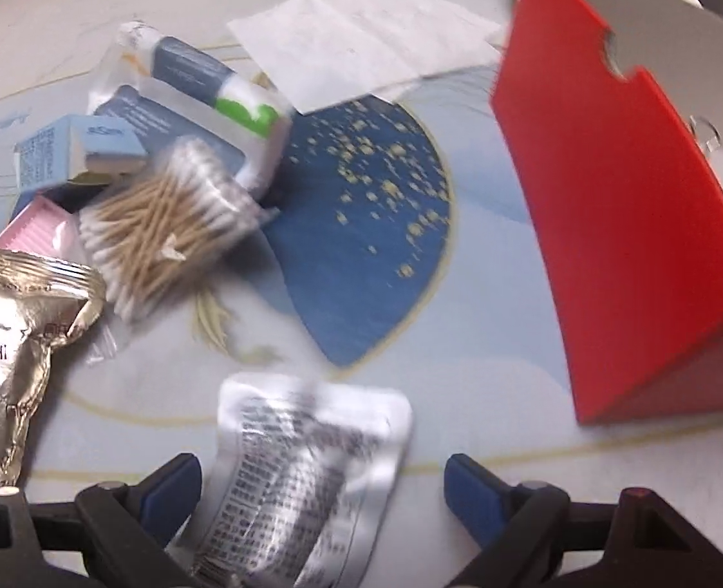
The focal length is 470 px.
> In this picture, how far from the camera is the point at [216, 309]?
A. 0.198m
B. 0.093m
A. 0.198m
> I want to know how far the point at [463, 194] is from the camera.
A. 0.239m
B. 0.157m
A. 0.239m
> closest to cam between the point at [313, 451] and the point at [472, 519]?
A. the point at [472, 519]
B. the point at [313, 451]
A. the point at [472, 519]
